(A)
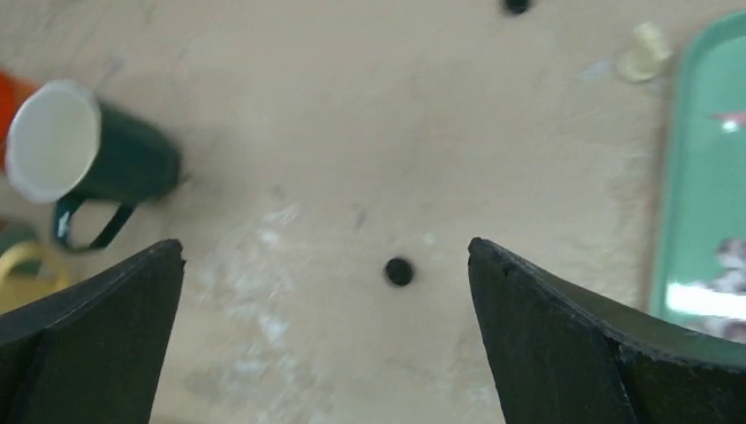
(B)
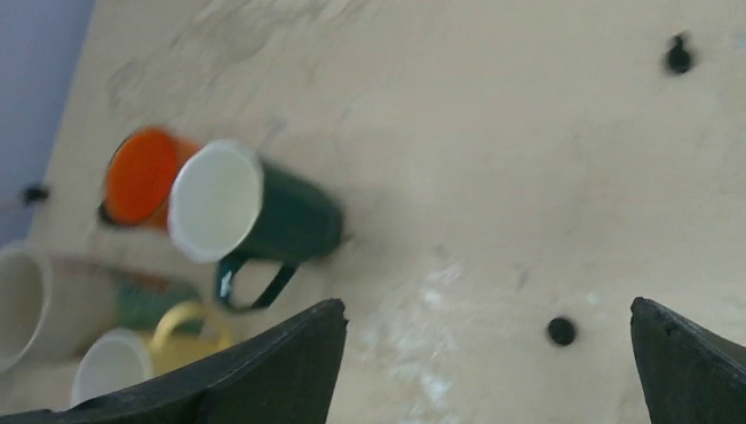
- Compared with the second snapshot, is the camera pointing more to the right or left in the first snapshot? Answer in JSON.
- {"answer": "right"}
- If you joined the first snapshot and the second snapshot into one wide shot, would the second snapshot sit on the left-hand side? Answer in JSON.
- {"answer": "yes"}
